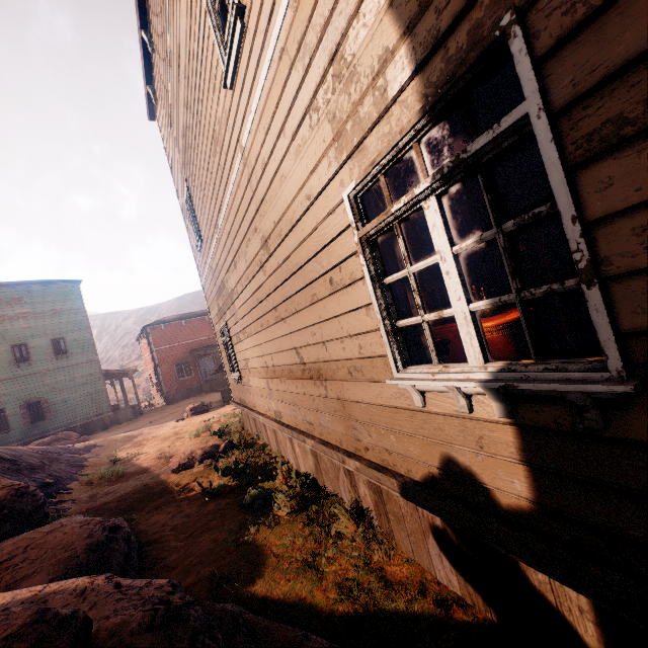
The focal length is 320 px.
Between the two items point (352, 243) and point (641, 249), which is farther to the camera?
point (352, 243)

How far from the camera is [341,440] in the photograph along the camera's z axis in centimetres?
372

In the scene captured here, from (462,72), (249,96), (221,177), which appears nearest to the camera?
(462,72)

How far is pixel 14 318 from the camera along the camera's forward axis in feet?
70.1

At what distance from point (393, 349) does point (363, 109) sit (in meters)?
1.65

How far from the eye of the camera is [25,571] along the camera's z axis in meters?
3.56

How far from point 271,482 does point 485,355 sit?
16.3ft

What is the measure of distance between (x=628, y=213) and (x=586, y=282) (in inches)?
10.2

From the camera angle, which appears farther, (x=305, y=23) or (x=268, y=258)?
(x=268, y=258)

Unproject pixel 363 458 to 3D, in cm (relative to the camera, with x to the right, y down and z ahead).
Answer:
(41, 136, 328)

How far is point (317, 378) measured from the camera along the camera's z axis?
3.89m

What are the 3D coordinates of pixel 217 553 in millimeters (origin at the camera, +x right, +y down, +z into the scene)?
(-1379, 2961, 4184)

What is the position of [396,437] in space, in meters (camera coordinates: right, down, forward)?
(0.61, 0.95, 2.71)

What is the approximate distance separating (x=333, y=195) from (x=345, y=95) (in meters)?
0.68

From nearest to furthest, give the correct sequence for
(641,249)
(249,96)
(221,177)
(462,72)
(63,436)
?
1. (641,249)
2. (462,72)
3. (249,96)
4. (221,177)
5. (63,436)

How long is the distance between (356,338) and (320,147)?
1.63m

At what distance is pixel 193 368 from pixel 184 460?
2307 cm

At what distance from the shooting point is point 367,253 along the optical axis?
96.4 inches

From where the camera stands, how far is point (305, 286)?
3578 mm

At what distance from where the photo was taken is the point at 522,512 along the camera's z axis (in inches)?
70.0

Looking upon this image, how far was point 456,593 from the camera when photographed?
2.66 m

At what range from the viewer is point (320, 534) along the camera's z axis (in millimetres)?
3963

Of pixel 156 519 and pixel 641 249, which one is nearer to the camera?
pixel 641 249
